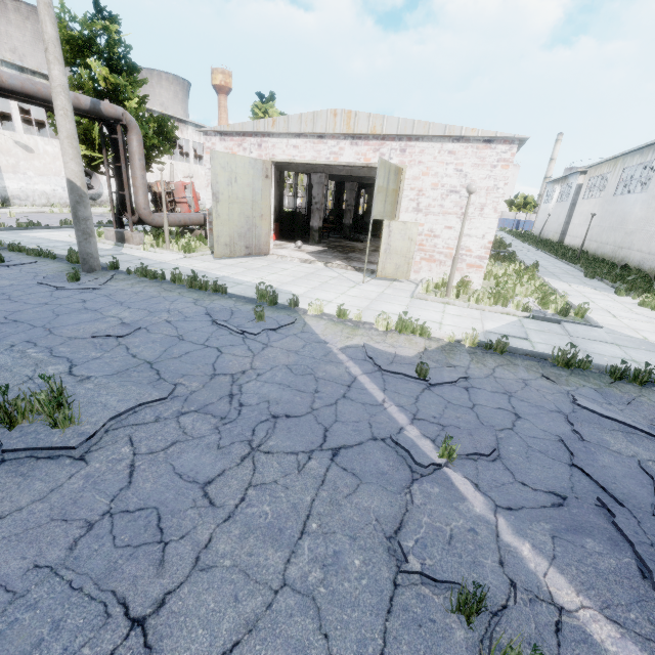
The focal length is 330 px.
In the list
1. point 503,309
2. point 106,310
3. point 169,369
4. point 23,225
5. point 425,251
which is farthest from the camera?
point 23,225

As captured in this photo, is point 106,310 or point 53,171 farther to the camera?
point 53,171

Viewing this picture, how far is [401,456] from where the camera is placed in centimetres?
372

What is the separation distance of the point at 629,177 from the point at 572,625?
4495 cm

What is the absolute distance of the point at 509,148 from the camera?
35.0 feet

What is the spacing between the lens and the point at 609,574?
2617 mm

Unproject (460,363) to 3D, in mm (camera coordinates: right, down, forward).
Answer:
(2487, 682, 6145)

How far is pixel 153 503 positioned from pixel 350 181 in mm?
24426

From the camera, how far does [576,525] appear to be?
303 centimetres

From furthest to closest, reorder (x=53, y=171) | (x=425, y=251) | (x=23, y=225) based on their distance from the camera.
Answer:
(x=53, y=171) > (x=23, y=225) > (x=425, y=251)

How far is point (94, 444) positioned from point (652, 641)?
494 centimetres

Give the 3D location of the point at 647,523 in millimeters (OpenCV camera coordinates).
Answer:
(3000, 1839, 3072)

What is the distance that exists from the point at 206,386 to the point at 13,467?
2.08 m

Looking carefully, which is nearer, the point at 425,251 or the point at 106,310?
the point at 106,310

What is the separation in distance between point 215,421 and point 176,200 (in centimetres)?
3344

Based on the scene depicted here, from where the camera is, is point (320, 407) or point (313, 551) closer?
point (313, 551)

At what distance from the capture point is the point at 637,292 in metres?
12.9

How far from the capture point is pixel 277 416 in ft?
13.9

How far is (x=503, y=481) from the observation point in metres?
3.51

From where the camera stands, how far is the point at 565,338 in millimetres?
8008

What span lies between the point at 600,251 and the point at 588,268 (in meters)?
12.3

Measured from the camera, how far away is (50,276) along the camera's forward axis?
29.2ft

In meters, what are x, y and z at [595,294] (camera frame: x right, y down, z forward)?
(10.94, -1.36, 13.38)
